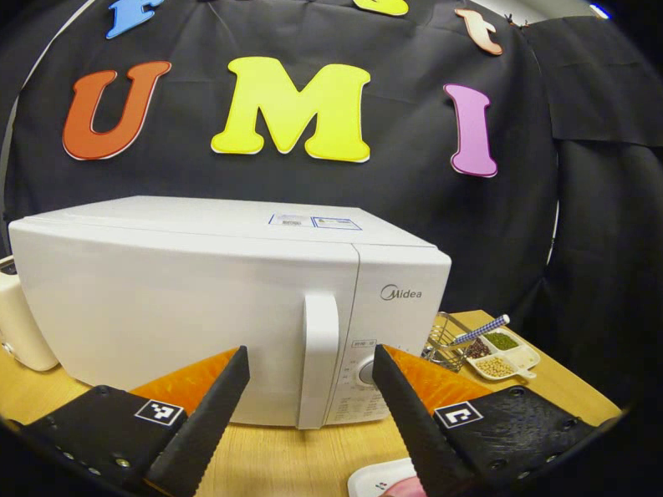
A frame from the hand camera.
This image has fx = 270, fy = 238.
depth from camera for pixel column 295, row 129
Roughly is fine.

20 inches

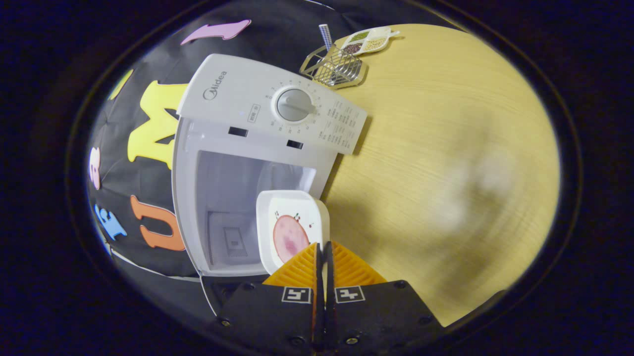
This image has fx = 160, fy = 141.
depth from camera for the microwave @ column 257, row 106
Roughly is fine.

5 inches

